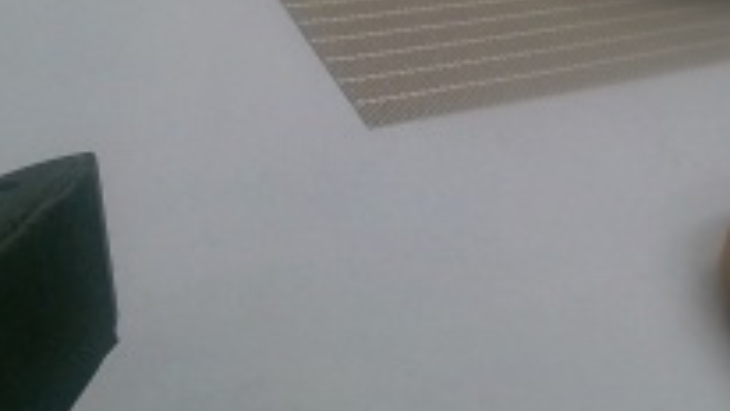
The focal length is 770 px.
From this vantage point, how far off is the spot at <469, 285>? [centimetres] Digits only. 19.7
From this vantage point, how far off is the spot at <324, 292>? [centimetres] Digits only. 19.1
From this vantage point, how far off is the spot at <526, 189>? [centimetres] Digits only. 22.5
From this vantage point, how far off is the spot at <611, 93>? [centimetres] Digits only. 26.8
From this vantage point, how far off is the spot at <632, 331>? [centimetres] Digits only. 19.1
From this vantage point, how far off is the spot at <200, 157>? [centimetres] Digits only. 22.2
